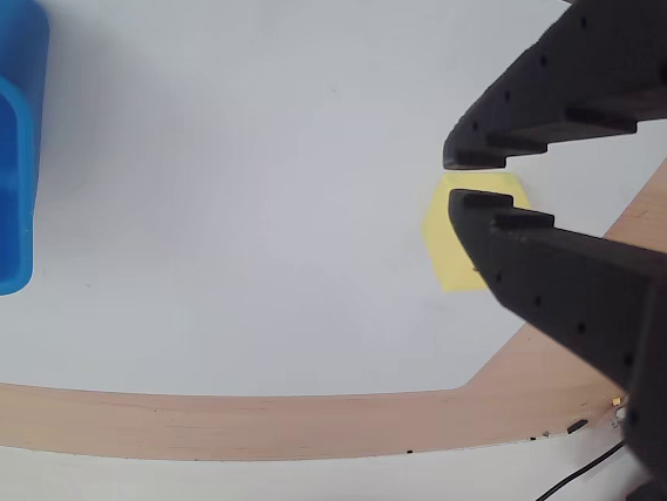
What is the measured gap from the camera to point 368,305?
33.2 cm

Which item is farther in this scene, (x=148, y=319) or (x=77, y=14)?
(x=148, y=319)

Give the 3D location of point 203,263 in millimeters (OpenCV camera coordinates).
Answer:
(-92, 9, 281)

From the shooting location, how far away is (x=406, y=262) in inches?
12.33

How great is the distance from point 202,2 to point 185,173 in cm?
9.0

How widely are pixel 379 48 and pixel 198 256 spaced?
17.0 centimetres

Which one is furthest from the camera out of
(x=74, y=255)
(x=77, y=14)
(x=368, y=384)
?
(x=368, y=384)

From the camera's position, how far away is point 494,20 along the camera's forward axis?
225 mm

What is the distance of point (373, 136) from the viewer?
0.25 m

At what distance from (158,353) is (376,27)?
281mm

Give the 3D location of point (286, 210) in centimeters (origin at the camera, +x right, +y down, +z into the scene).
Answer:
(-3.1, -2.6, 26.9)

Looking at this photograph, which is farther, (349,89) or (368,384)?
(368,384)

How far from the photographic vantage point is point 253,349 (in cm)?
33.9

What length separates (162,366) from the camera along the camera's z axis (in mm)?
330

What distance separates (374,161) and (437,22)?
78 mm

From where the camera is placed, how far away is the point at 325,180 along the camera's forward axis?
26.2cm

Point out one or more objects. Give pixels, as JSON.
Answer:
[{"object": "cube", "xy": [446, 251]}, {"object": "bin", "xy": [20, 133]}]

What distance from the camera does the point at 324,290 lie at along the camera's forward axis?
0.32 meters
